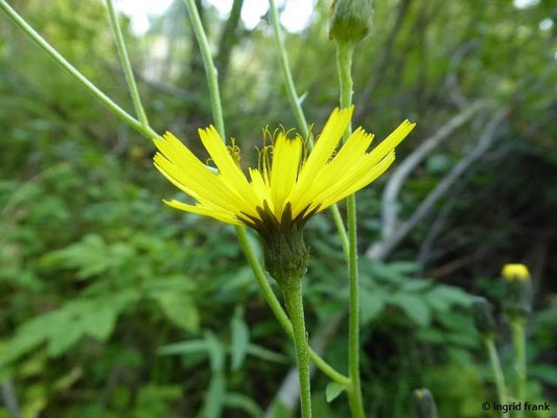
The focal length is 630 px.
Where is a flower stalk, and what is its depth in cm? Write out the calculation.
Location: (519, 354)
Opposite edges: (517, 317), (521, 401)
Apparent size = √((521 - 517)² + (401 - 317)²) = 84 px
Physical size ≈ 1.8 cm
Depth = focal length × physical size / apparent size = 630 × 1.8 / 84 = 13.5 cm
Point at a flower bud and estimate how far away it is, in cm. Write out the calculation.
Location: (516, 291)
Opposite edges: (515, 264), (517, 316)
Apparent size = √((517 - 515)² + (316 - 264)²) = 52 px
Physical size ≈ 1.2 cm
Depth = focal length × physical size / apparent size = 630 × 1.2 / 52 = 14.5 cm
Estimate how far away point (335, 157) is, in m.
0.090
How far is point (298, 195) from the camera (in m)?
0.093
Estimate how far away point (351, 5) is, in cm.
10.7
